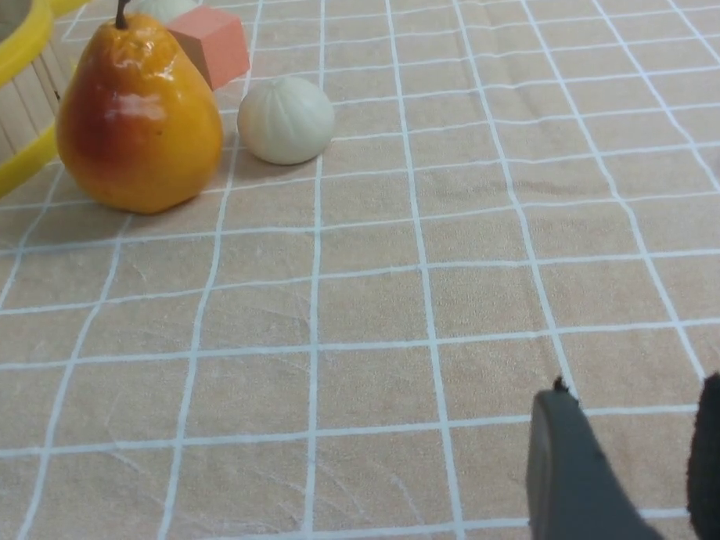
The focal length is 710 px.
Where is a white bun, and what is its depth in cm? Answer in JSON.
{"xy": [286, 120], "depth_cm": 35.7}
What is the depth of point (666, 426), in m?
0.239
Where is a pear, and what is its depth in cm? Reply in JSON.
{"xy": [137, 118], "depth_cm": 30.8}
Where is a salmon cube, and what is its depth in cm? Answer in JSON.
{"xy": [210, 42], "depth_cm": 41.9}
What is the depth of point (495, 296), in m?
0.291
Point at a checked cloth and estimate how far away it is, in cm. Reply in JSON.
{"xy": [466, 212], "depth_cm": 33.2}
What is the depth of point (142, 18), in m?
0.320
